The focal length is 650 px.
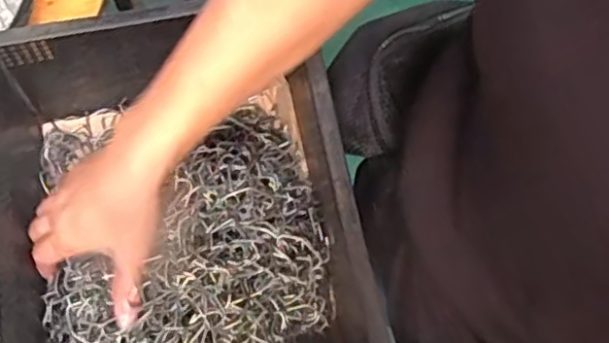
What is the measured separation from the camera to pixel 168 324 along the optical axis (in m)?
0.441

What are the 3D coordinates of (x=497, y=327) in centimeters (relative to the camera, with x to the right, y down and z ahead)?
(10.7, 8.8, 36.7)

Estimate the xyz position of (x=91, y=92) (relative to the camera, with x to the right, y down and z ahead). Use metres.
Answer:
(-0.180, -0.065, 0.542)

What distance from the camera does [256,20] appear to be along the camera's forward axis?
0.376m

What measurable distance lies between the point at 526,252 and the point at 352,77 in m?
0.224

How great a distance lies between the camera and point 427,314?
41.9 cm

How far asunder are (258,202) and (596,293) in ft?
0.906

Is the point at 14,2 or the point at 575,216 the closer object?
the point at 575,216

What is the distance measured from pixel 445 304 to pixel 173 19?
0.916 ft

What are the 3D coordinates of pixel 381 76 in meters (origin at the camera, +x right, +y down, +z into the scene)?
(0.051, -0.064, 0.458)

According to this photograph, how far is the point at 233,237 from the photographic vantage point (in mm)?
469

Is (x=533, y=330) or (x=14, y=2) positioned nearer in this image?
(x=533, y=330)

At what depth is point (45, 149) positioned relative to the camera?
0.538 metres

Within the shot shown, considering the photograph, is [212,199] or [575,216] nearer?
[575,216]

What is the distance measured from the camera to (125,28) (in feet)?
1.584

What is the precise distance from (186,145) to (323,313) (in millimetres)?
170

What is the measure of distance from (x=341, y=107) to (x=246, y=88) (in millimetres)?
110

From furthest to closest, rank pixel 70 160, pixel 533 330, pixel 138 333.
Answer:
pixel 70 160 > pixel 138 333 > pixel 533 330

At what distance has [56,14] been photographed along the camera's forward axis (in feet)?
2.690

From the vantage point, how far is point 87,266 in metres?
0.466

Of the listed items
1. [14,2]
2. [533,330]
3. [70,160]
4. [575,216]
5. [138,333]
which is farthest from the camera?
[14,2]

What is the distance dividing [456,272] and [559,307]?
10.3cm

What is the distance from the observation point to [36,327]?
45.8 cm
